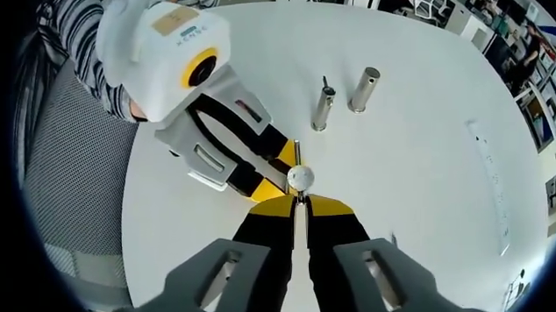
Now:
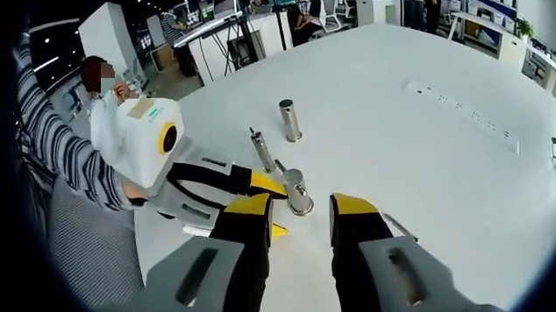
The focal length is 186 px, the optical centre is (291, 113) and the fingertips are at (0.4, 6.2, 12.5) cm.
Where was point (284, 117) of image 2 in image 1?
[361, 84]
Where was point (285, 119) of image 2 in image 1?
[360, 86]
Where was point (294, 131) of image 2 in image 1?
[361, 102]
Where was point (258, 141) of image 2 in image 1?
[327, 98]
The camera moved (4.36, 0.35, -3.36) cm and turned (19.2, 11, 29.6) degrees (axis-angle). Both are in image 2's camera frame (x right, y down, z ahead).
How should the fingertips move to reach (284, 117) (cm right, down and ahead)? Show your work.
Same point in image 1: (361, 84)
Lens distortion: too large to triangulate
Depth ≈ 25.9 cm
Right of the camera = (x - centre x) * depth / focal length = (284 - 291) * 25.9 / 186 = -1.0 cm
Down from the camera = (y - centre y) * depth / focal length = (117 - 113) * 25.9 / 186 = 0.6 cm
Offset = (right, down, depth) - fingertips = (-1.0, 0.6, 25.9) - (0.4, 6.2, 12.5) = (-1.4, -5.6, 13.4) cm
Between the fingers? no
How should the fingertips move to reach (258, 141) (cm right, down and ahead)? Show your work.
Same point in image 1: (327, 98)
Lens distortion: small
With the camera's turn undone = (327, 98) rotated by (-19.2, -11, -29.6) degrees = (296, 152)
Shift in x = 296 - 258 = 38 px
Pixels from centre = 296 - 291 = 5 px
Depth = (focal length * move right - pixels from centre * move ahead) / shift = (186 * 4.36 - 5 * (-3.36)) / 38 = (810.96 - (-16.8)) / 38 = 827.76 / 38 = 21.8 cm
Right of the camera = (x - centre x) * depth / focal length = (258 - 291) * 21.8 / 186 = -3.9 cm
Down from the camera = (y - centre y) * depth / focal length = (141 - 113) * 21.8 / 186 = 3.3 cm
Offset = (right, down, depth) - fingertips = (-3.9, 3.3, 21.8) - (0.4, 6.2, 12.5) = (-4.3, -2.9, 9.3) cm
Between the fingers? no
